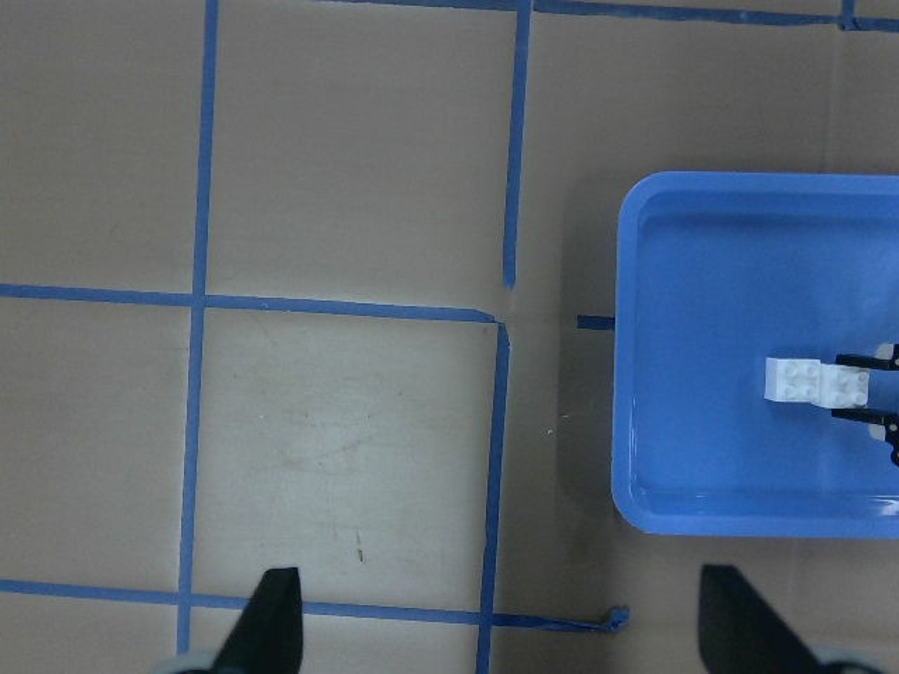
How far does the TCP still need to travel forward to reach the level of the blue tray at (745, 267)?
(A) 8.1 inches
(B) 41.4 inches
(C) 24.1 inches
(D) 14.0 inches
D
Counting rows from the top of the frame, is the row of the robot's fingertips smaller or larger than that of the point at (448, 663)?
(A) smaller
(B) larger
A
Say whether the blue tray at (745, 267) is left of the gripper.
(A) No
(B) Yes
A
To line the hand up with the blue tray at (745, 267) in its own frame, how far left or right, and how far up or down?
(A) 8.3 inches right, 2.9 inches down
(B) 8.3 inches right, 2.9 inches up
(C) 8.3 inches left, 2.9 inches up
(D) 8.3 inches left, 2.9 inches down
B
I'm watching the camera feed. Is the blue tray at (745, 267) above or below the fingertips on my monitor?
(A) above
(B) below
A
